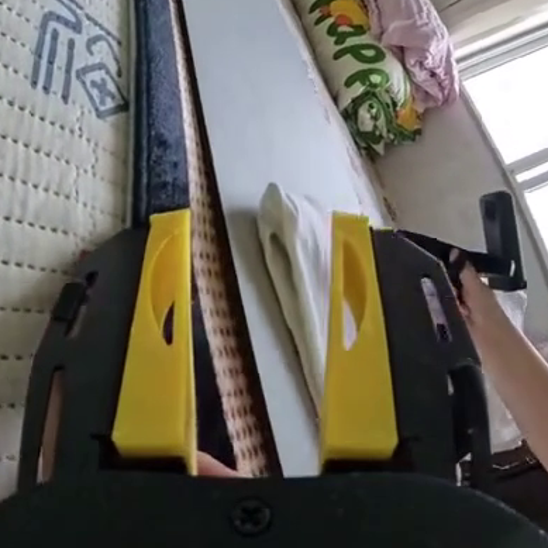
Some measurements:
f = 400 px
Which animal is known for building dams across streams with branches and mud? The beaver is known for building dams across streams.
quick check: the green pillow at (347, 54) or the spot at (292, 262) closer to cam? Weighing the green pillow at (347, 54) against the spot at (292, 262) for camera distance, the nearer is the spot at (292, 262).
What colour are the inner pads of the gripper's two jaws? The inner pads of the jaws are yellow.
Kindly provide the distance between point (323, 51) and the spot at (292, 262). The direct distance between point (323, 51) and the spot at (292, 262) works out to 1.75 meters.
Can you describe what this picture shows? A black and yellow gripper is positioned around a folded white cloth on a pale flat surface, with a quilted surface to the left and a person's arm and a bright window to the right.
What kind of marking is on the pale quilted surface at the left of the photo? Dark grey line-drawn shapes
